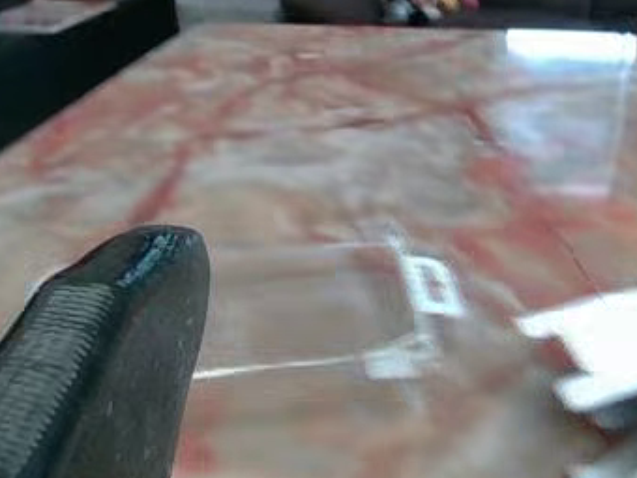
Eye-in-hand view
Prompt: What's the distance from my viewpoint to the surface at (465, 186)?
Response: Roughly 49.9 centimeters

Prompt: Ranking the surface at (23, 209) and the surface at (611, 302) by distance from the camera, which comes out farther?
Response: The surface at (23, 209)

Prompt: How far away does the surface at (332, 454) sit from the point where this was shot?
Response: Roughly 29.7 centimeters

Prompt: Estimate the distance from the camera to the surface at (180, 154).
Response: Roughly 56.9 centimeters

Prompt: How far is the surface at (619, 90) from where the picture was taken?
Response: Roughly 67.4 centimeters

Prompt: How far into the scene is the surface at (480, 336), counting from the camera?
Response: Roughly 35.4 centimeters

